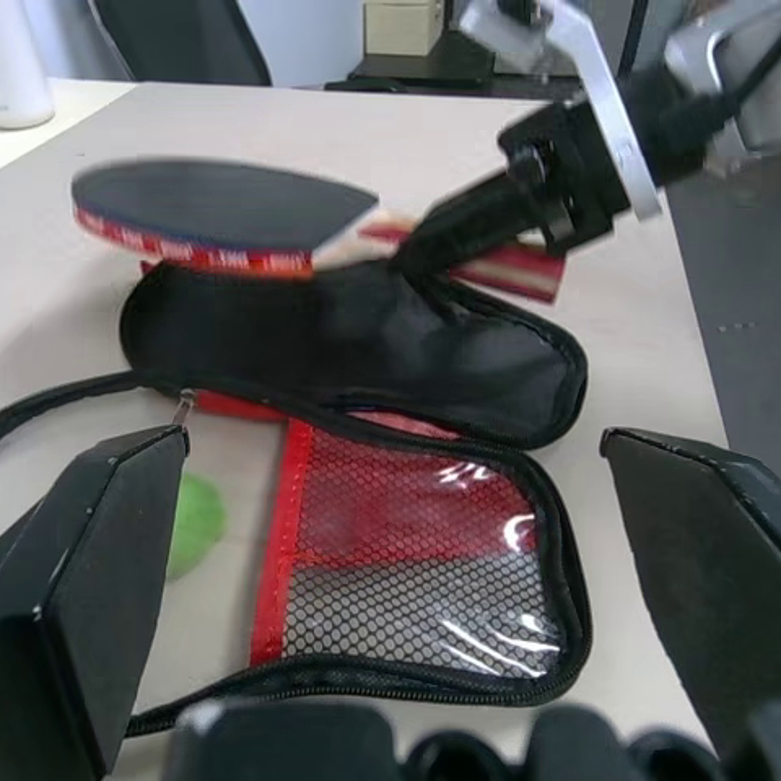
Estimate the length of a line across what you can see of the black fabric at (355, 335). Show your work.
Physical size ~ 26.5 cm
Opposite edges: (135, 291), (585, 381)
Size in the image = sqrt((585 - 135)**2 + (381 - 291)**2) = 459 px
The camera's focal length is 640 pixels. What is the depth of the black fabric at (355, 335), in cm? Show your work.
Distance from the camera = focal length * physical size / size in the image = 640 * 26.5 / 459 = 36.9 cm
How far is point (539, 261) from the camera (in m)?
0.32
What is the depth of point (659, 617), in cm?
8.6
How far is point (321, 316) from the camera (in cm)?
36.5
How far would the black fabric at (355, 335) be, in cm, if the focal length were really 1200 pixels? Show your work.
Distance from the camera = focal length * physical size / size in the image = 1200 * 26.5 / 459 = 69.3 cm
